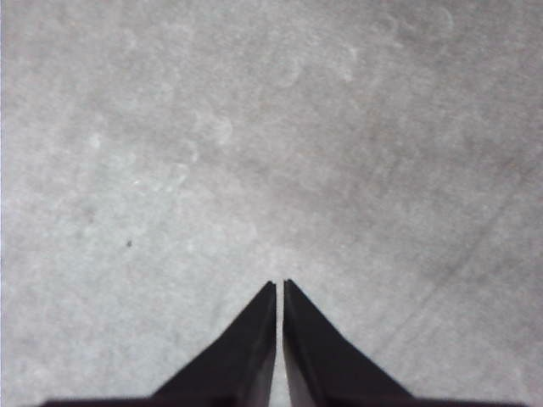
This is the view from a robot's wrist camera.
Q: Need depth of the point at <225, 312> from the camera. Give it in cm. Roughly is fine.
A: 19
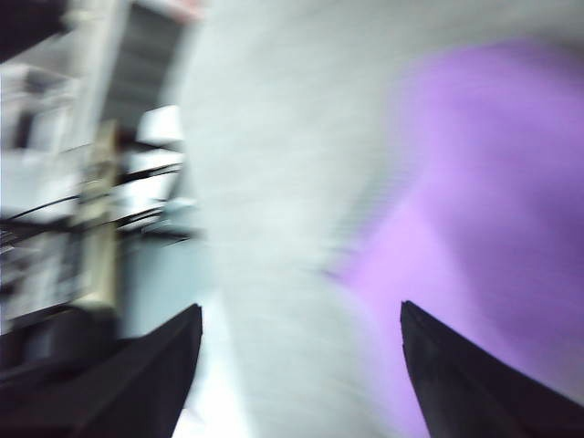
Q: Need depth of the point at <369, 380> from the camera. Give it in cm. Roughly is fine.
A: 20
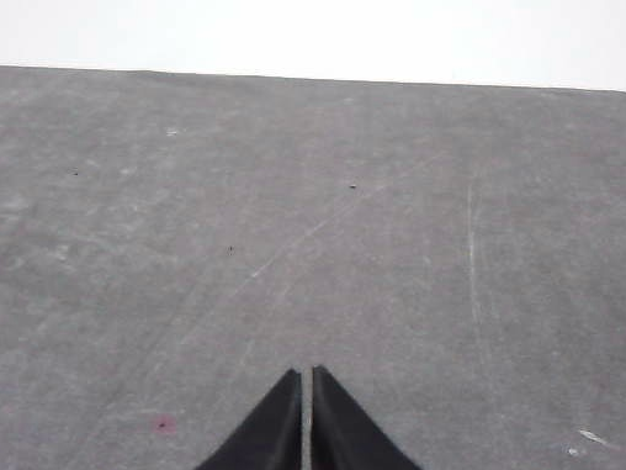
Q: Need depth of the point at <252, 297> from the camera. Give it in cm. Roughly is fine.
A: 32
